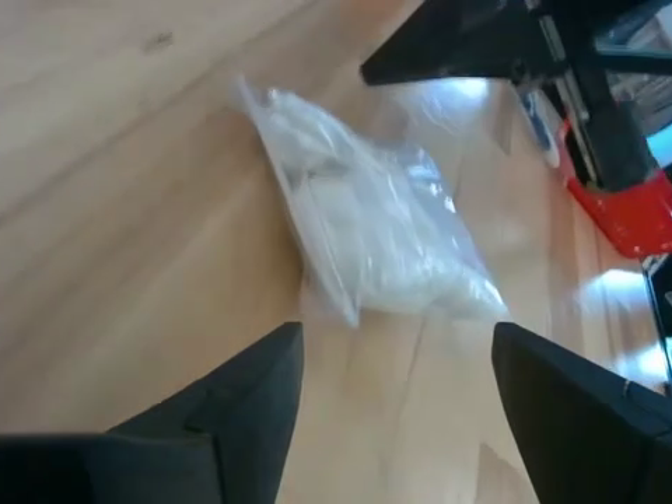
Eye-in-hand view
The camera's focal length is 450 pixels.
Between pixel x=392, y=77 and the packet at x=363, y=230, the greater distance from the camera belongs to pixel x=392, y=77.
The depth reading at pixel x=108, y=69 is 14 centimetres.
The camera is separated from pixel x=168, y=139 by 14 centimetres.
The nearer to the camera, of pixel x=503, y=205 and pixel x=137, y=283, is pixel x=137, y=283.
